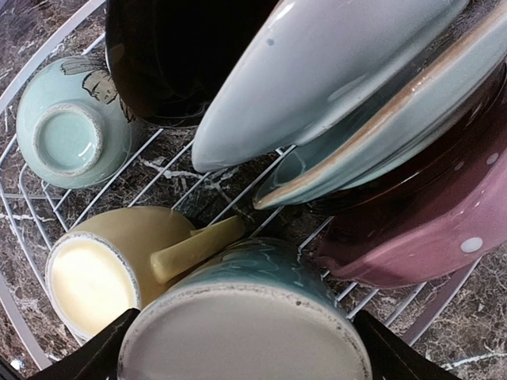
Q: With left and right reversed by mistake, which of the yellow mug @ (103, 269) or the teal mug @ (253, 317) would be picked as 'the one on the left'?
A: The teal mug
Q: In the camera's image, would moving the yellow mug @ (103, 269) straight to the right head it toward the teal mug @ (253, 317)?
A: Yes
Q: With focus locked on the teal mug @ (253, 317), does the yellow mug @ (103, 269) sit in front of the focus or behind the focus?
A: Behind the focus
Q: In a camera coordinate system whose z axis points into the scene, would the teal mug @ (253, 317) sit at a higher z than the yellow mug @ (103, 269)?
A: No
